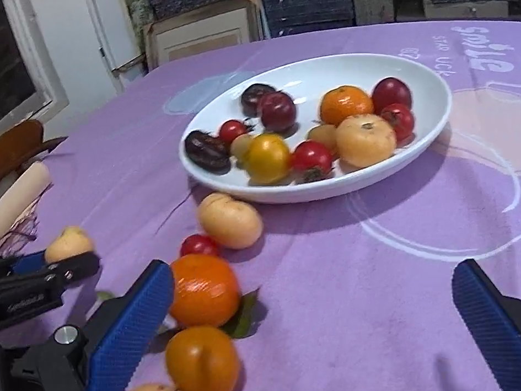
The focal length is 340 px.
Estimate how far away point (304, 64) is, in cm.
41.2
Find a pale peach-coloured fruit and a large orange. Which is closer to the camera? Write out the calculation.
Pale peach-coloured fruit: at (230, 220), depth ~ 20.8 cm
Large orange: at (202, 289), depth ~ 16.6 cm
Depths: 16.6 < 20.8
Closer to the camera: large orange
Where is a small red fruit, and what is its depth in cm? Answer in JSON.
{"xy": [199, 245], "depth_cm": 20.9}
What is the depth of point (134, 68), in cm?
151.2
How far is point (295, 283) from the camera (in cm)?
19.9
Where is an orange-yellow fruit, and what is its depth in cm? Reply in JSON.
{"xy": [202, 362], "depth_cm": 13.3}
